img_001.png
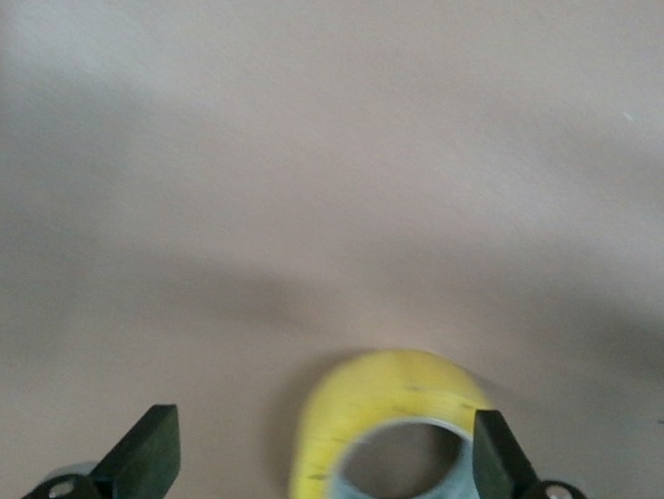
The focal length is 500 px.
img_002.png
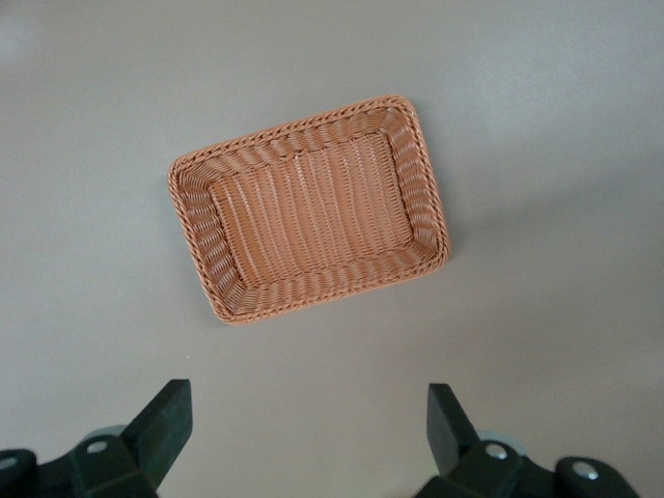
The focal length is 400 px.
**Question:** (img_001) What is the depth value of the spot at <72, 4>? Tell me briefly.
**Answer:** Roughly 241 millimeters from the viewpoint.

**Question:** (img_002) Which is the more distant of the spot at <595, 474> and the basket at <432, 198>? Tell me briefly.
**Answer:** The basket at <432, 198> is deeper.

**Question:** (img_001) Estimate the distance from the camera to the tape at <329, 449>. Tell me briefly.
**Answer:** Around 231 millimeters.

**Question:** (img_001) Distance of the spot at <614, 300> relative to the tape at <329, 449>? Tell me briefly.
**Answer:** Just about 173 millimeters.

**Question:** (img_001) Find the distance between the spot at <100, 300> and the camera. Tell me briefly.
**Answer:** About 265 millimeters.

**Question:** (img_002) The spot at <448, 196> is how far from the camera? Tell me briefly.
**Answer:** Its depth is about 604 millimeters.

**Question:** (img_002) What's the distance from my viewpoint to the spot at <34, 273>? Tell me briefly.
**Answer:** About 623 millimeters from the camera.

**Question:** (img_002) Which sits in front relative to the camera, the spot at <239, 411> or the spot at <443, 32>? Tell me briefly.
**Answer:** Looks like the spot at <443, 32>.

